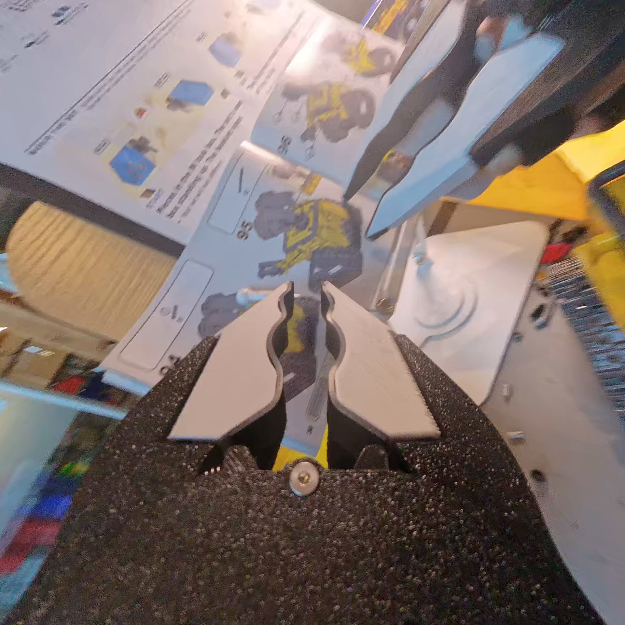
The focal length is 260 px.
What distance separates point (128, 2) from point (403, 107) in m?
0.248

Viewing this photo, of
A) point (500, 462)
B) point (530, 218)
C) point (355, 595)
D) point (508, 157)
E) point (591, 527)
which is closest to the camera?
point (355, 595)

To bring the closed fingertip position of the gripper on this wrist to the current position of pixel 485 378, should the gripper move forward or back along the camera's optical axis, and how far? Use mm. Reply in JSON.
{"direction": "forward", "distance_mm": 103}

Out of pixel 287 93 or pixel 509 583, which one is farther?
pixel 287 93

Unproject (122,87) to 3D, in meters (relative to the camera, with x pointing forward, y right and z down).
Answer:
(0.194, -0.140, -0.167)

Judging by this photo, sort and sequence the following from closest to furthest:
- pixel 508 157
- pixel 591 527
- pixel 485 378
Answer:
pixel 508 157
pixel 591 527
pixel 485 378

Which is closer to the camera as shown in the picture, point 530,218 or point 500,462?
point 500,462

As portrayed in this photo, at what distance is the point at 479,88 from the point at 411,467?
154mm

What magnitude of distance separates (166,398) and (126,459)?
0.016 meters

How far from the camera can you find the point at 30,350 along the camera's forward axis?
4137 mm

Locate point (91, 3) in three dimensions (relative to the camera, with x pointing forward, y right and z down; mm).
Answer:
(214, -180, -252)

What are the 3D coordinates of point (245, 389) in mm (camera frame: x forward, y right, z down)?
(75, -19, 22)

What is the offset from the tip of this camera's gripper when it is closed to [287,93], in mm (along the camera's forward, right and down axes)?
(52, -19, -156)

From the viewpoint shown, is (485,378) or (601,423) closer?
(601,423)

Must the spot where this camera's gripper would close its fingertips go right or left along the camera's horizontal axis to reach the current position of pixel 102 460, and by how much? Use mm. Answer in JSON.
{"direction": "left", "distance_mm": 47}

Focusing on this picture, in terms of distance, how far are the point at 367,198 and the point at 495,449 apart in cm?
18.0

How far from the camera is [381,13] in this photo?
39.4cm

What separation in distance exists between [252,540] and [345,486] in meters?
0.018

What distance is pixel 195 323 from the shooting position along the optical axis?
0.162 metres

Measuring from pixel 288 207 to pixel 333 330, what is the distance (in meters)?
0.119

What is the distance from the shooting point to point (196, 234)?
0.176 metres

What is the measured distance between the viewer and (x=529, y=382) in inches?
9.05

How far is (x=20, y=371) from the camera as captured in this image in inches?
153.98

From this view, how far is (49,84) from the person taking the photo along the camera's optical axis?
0.194m

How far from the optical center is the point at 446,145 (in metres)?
0.125

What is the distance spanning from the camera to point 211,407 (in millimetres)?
70

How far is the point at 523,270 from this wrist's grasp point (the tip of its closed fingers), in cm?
25.3
